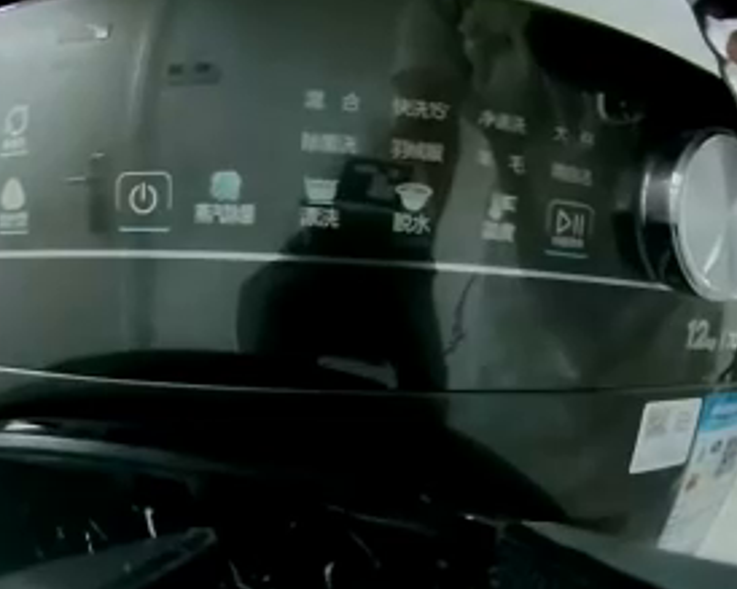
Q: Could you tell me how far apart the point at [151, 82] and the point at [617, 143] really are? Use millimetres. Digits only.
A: 154
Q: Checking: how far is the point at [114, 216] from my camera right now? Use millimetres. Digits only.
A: 116
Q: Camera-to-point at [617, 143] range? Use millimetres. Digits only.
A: 126
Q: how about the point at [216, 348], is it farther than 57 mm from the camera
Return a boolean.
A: True
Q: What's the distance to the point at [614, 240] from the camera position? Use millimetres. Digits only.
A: 131
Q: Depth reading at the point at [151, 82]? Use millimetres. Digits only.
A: 112
